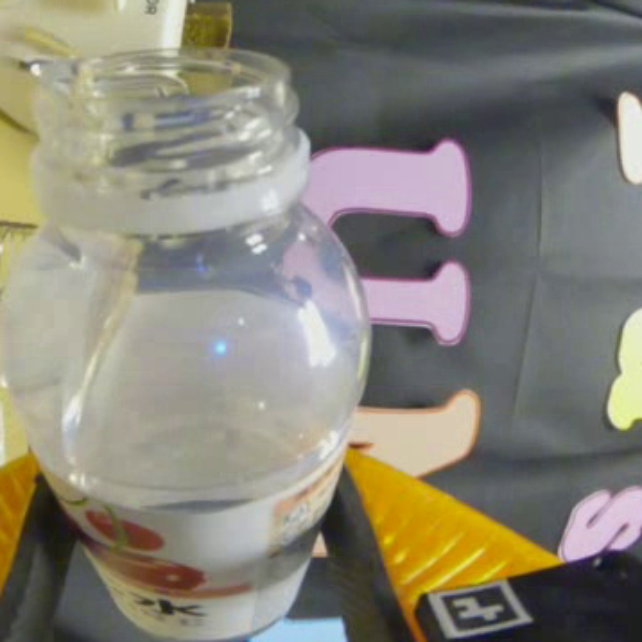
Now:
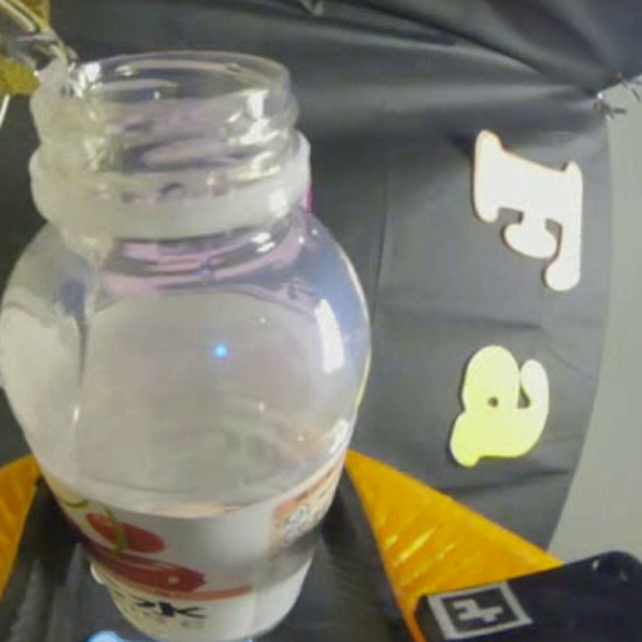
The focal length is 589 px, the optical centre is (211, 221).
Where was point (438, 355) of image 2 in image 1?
[596, 320]
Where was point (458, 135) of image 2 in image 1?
[601, 98]
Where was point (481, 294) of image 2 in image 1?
[633, 256]
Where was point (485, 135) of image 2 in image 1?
[625, 97]
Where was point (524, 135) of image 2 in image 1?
out of view
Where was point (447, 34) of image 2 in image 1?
[580, 0]
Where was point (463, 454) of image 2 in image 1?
[618, 418]
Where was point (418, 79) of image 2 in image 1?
[558, 46]
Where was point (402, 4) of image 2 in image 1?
out of view
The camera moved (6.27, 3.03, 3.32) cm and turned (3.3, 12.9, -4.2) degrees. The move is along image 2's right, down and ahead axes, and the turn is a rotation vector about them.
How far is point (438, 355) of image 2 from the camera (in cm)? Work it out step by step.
Same point in image 1: (596, 320)
Lens distortion: too large to triangulate
Estimated depth ~ 91.4 cm
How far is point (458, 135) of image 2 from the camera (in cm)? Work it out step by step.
Same point in image 1: (601, 98)
Lens distortion: too large to triangulate
Estimated depth ~ 107.1 cm
